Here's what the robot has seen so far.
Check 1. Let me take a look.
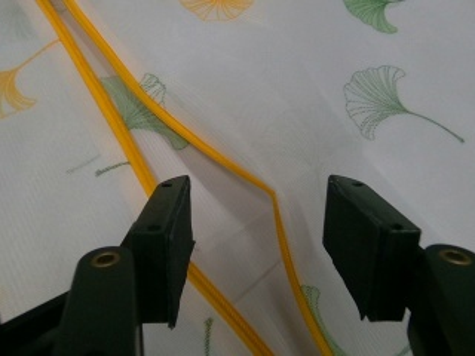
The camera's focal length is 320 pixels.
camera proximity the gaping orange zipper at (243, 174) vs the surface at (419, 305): The surface at (419, 305).
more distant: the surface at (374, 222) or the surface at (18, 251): The surface at (18, 251).
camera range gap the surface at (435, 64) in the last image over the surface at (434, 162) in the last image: 3.0 centimeters.
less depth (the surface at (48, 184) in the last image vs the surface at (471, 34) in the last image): The surface at (48, 184) in the last image.
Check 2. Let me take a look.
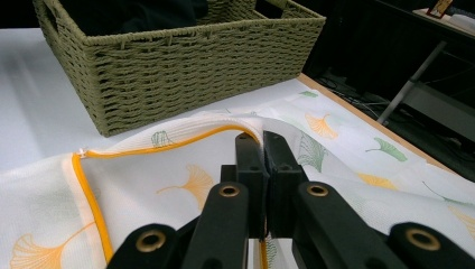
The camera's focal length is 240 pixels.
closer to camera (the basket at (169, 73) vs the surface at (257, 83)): The basket at (169, 73).
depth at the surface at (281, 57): 41.1 centimeters.
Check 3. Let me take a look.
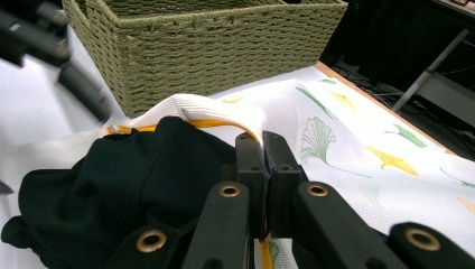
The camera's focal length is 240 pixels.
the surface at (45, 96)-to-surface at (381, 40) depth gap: 148.6 centimeters.
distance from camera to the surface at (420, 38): 159.6 centimeters.
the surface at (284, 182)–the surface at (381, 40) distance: 211.0 centimeters.
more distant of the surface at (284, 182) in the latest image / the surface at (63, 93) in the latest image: The surface at (63, 93) in the latest image.
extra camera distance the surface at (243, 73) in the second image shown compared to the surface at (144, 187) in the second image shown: 13.0 centimeters.
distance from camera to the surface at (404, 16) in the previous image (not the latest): 94.9 centimeters.
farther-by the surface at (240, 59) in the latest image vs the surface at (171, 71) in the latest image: 6.2 centimeters.
